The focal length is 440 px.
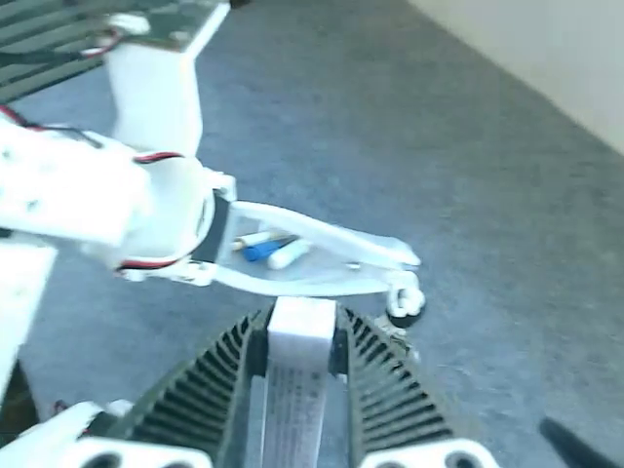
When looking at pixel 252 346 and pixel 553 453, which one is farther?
pixel 553 453

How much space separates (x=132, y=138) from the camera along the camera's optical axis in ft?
0.612

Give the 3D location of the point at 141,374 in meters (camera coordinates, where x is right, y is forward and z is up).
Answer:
(-0.154, 0.374, -0.119)

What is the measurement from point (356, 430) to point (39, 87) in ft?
2.116

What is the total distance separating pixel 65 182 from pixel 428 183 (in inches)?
15.55

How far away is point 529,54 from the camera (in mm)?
523

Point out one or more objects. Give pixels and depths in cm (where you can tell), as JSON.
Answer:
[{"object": "glue stick", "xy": [297, 341], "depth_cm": 11.5}, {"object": "mesh pouch", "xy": [327, 264]}]

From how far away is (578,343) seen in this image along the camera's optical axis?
0.375m

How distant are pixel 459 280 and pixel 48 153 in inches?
14.20

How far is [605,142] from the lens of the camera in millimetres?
490

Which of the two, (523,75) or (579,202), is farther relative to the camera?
(523,75)

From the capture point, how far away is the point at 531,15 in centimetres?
49.7

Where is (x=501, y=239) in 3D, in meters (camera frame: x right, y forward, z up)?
(0.173, 0.430, -0.005)

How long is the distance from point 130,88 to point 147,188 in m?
0.041

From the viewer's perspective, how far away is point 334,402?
35.5 centimetres

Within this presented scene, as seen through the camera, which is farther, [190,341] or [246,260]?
[190,341]

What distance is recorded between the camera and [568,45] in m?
0.478

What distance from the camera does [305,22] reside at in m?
0.620
